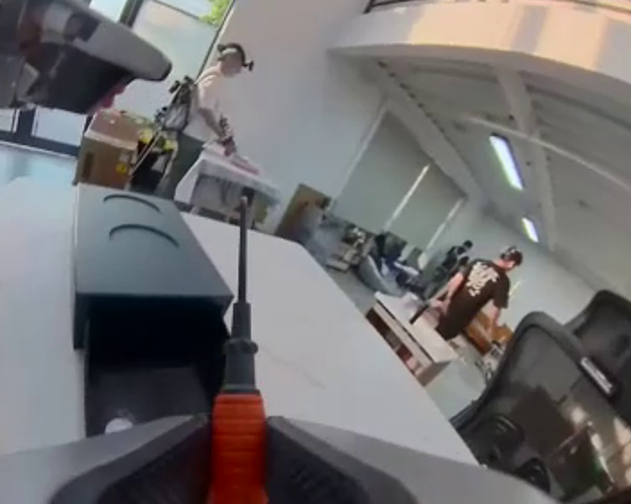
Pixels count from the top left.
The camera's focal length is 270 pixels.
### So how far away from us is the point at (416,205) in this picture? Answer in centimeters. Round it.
Depth: 555 cm.

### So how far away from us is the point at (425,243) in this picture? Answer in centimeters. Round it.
Depth: 635 cm.

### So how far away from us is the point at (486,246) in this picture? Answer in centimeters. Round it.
Depth: 575 cm.

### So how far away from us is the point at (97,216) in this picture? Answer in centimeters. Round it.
Depth: 26 cm.

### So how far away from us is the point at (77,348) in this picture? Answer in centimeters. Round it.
Depth: 18 cm.

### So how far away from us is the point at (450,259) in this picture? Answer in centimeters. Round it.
Depth: 610 cm.

